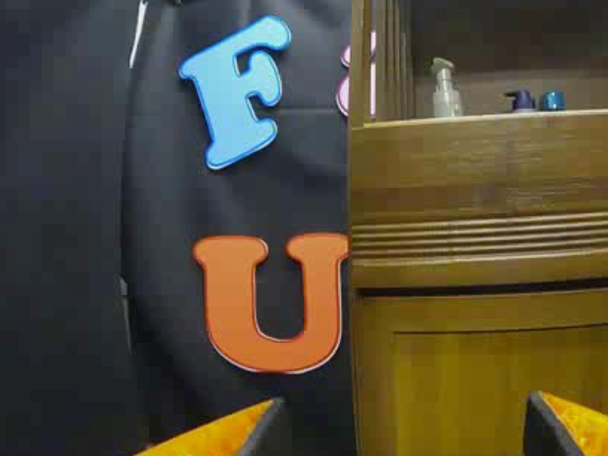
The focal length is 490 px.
The surface at (344,315) and the pump bottle at (446,88): distance?
48.1cm.

From the camera's point of view, is the surface at (224,197) or the surface at (522,143) farther away?
The surface at (224,197).

How distant is the surface at (283,352) from the surface at (224,197)?
35.6cm.

Are the camera and the surface at (344,315) separated by more than 40cm?
Yes.

How far is the pump bottle at (446,88) from me, looking through this camera?
71.5cm.

